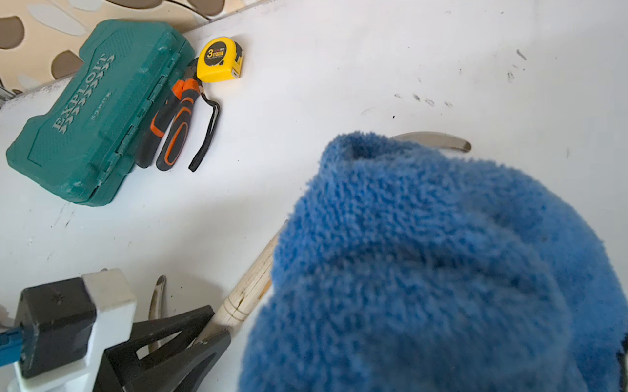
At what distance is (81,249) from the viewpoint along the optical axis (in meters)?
0.425

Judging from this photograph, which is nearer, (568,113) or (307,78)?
(568,113)

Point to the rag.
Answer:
[432,297]

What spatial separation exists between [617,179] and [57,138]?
590 millimetres

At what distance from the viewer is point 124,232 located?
0.406m

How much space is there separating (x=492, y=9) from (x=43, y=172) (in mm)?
546

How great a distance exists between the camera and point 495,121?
0.907 feet

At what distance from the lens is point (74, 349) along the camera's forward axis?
0.658ft

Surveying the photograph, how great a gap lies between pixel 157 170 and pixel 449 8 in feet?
1.280

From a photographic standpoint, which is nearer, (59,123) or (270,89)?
(270,89)

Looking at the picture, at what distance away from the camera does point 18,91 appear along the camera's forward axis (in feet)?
2.227

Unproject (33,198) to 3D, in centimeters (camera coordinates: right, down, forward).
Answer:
(-41.2, 0.0, 50.2)

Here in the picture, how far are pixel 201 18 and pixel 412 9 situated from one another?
34.1cm

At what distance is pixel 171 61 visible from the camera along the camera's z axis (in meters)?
0.436

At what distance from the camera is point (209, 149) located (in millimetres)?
398

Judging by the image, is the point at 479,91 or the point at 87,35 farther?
the point at 87,35

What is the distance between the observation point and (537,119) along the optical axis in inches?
10.36

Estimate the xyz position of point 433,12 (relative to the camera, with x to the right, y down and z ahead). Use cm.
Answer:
(13.2, -18.9, 33.8)
